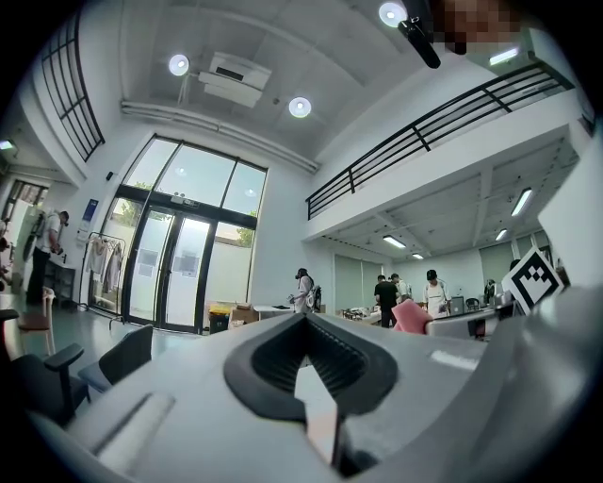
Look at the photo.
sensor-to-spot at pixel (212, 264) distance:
2.60 metres
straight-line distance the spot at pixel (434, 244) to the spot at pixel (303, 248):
4.54 metres
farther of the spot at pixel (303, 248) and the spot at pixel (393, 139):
the spot at pixel (303, 248)
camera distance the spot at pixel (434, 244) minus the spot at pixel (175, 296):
1.82 metres
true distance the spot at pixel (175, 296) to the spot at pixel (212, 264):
0.97 metres
